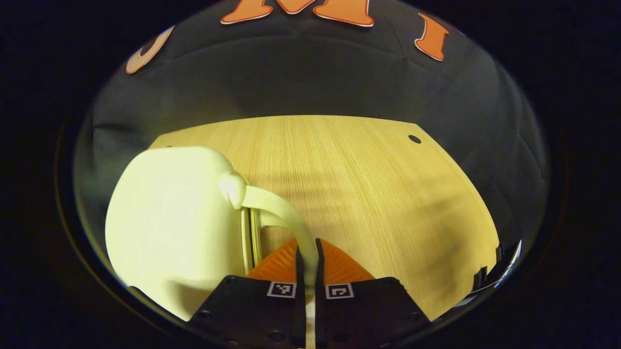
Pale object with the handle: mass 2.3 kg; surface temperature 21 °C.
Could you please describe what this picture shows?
A fisheye view shows a gripper with orange fingers at the handle of a pale, rounded object over a light wooden surface, with a dark backdrop and orange letters behind it.
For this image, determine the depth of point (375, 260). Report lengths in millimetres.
197 mm.
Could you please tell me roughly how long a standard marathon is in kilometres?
About 42.2 kilometres
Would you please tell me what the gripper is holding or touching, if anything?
The gripper is holding the curved handle of a pale, cream-coloured object.
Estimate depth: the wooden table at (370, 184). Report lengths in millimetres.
295 mm.
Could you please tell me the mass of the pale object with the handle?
The mass of the pale object with the handle is 2.3 kg.
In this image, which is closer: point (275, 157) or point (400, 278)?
Point (400, 278).
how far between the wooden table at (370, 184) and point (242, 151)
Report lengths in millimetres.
279 mm.
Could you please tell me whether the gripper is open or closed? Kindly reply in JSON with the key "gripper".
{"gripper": "closed"}
